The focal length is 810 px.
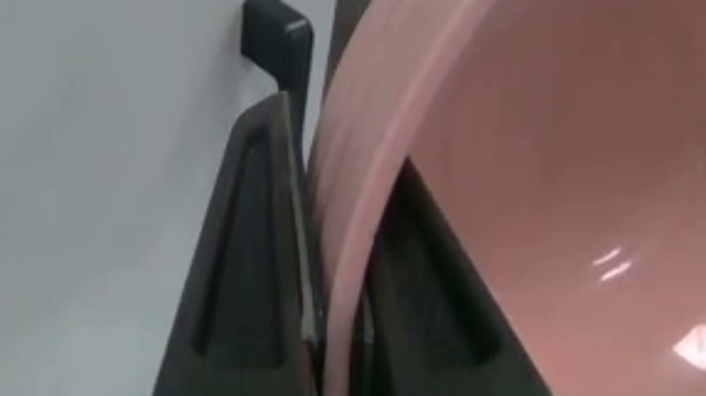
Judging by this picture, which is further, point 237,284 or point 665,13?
point 665,13

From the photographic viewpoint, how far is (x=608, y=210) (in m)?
0.164

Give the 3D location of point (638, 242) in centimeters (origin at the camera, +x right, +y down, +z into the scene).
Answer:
(5.5, 0.9, 16.7)

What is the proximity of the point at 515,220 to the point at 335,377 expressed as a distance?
0.078 metres

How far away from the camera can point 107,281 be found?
271 millimetres

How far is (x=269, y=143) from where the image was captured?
4.16 inches

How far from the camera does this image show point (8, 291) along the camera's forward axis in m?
0.237

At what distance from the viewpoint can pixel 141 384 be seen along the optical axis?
1.073ft

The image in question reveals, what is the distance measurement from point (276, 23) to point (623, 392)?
0.457 feet

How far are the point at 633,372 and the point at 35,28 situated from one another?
154mm

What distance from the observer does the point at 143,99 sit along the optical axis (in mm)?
235

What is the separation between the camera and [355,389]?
8.8 centimetres

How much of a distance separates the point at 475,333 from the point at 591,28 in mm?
81

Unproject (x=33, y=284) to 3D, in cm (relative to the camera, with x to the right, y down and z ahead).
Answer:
(-10.0, 2.7, 24.4)

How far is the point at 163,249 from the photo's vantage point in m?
0.285

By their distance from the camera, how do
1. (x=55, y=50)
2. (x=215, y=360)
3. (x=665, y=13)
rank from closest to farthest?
1. (x=215, y=360)
2. (x=665, y=13)
3. (x=55, y=50)

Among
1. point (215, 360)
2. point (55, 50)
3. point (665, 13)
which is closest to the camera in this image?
point (215, 360)

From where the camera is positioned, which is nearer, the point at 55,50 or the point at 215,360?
the point at 215,360

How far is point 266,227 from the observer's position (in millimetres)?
94

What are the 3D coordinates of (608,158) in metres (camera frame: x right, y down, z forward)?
(0.047, -0.007, 0.160)

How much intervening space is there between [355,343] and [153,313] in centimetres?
22.9

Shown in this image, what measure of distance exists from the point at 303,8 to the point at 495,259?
0.144m
